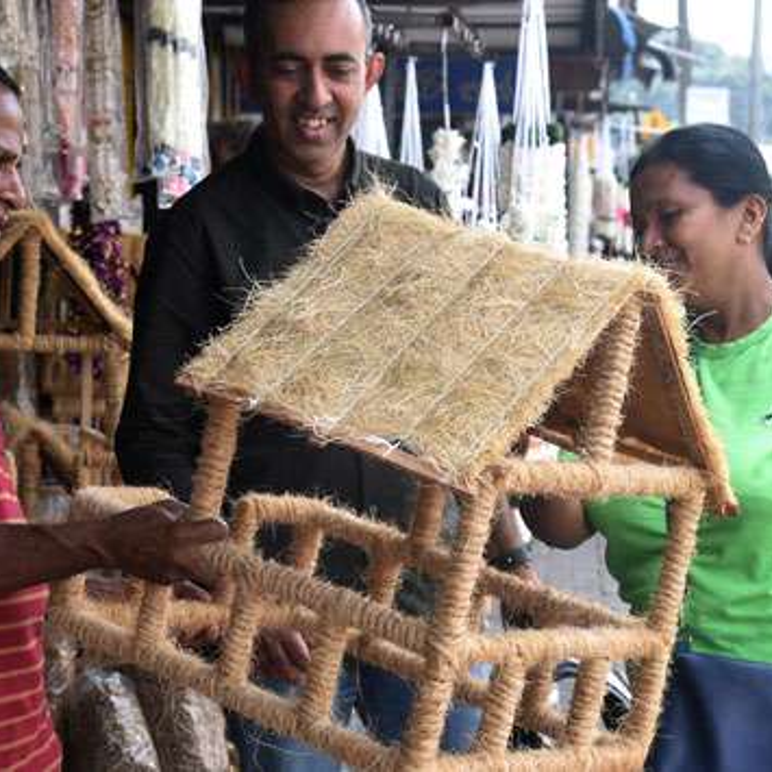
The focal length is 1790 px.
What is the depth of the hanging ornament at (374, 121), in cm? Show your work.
Edge pixels: (374, 85), (387, 158)
Physical size ~ 31.8 cm
Apparent size = sqrt((387 - 374)**2 + (158 - 85)**2) = 74 px
Depth = focal length * physical size / apparent size = 1790 * 31.8 / 74 = 769.2 cm
